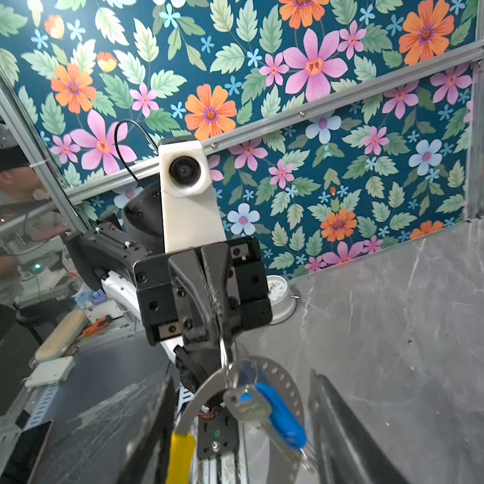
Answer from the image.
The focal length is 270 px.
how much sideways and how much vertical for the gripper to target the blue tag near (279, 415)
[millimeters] right: 18 mm; down: 32 mm
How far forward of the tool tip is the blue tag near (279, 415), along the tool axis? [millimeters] 11 mm
